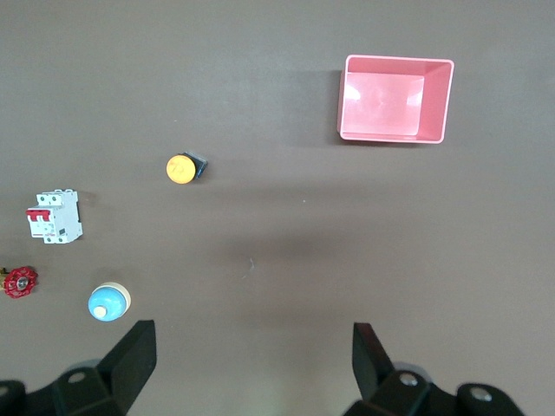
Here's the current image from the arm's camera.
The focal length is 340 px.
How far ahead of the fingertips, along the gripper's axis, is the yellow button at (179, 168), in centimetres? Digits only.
30.5
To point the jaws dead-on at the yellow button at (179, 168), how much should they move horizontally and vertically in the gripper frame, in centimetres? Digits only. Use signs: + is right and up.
[-12.2, 8.1]
